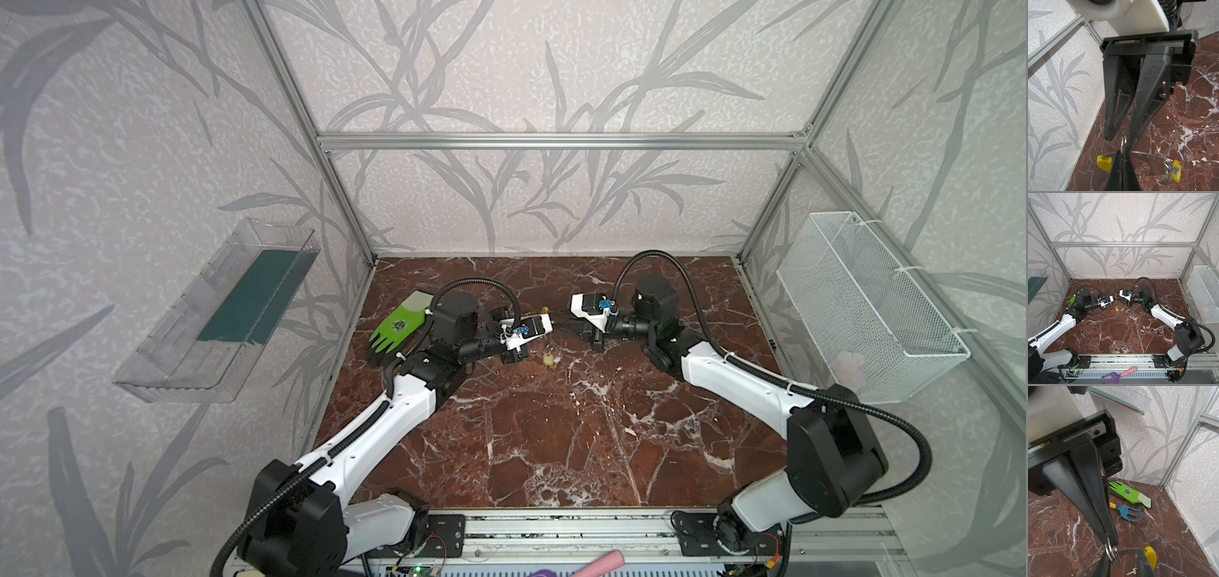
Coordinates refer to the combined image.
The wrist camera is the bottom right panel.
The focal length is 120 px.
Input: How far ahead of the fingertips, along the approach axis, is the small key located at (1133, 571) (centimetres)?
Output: 14.4 centimetres
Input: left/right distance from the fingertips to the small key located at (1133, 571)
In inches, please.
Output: 1.4 inches to the right
